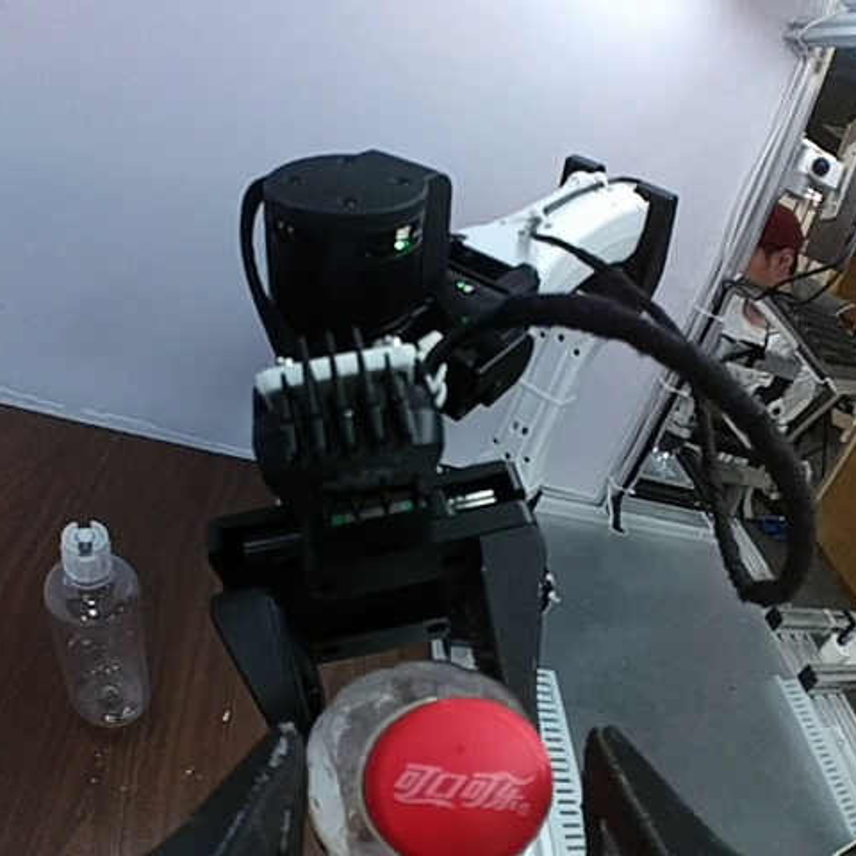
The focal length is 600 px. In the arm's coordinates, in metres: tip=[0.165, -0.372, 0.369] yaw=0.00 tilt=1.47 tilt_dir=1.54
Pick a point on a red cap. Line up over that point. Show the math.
Red cap: at (455, 774)
Going straight down, the gripper lands at: (445, 756)
Gap right in the picture ≈ -0.001 m
Gap up in the picture ≈ -0.009 m
Picture right, in the arm's axes = (cos(yaw), sin(yaw)) = (cos(0.00), sin(0.00)) = (1.000, 0.000)
Picture up, in the arm's axes = (-sin(yaw), cos(yaw)) = (0.000, 1.000)
Move = gap right · picture right + gap up · picture up = -0.001 · (1.000, 0.000) + (-0.009) · (0.000, 1.000) = (-0.001, -0.009) m
Target = tip + move = (0.165, -0.372) + (-0.001, -0.009) = (0.164, -0.381) m
Length of the move = √((-0.001)² + (-0.009)²) = 0.009 m
Lined up before the move (within 0.02 m)? 0.009 < 0.02, so yes
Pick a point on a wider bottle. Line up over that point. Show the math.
Wider bottle: at (91, 587)
Going straight down, the gripper lands at: (445, 756)
Gap right in the picture ≈ -0.174 m
Gap up in the picture ≈ 0.182 m
Picture right, in the arm's axes = (cos(yaw), sin(yaw)) = (cos(0.00), sin(0.00)) = (1.000, 0.000)
Picture up, in the arm's axes = (-sin(yaw), cos(yaw)) = (0.000, 1.000)
Move = gap right · picture right + gap up · picture up = -0.174 · (1.000, 0.000) + 0.182 · (0.000, 1.000) = (-0.174, 0.182) m
Target = tip + move = (0.165, -0.372) + (-0.174, 0.182) = (-0.009, -0.190) m
Length of the move = √((-0.174)² + 0.182²) = 0.252 m
Lined up before the move (within 0.02 m)? 0.252 ≥ 0.02, so no
